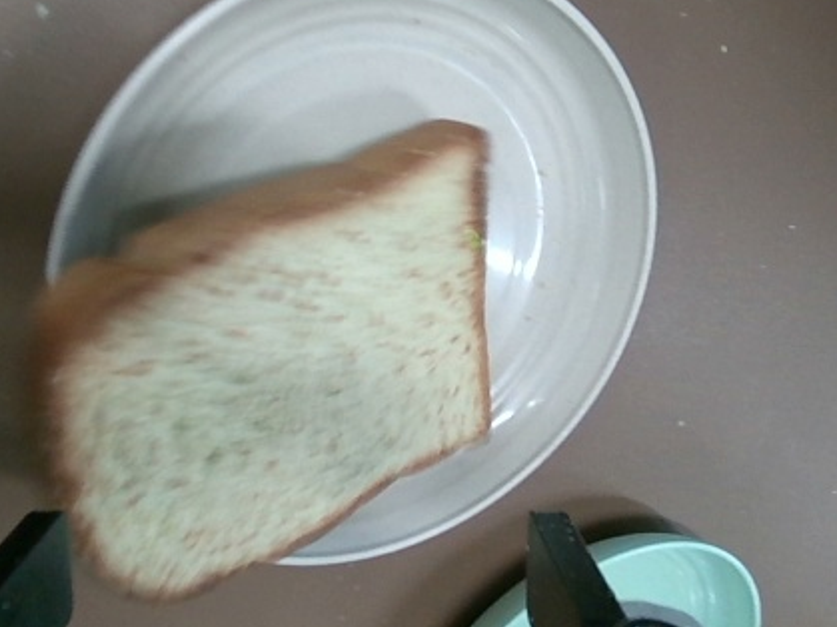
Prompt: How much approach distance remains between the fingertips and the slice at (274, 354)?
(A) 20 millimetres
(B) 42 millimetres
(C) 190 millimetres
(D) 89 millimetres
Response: B

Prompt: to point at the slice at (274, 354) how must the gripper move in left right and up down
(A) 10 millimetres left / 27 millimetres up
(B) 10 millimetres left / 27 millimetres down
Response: A

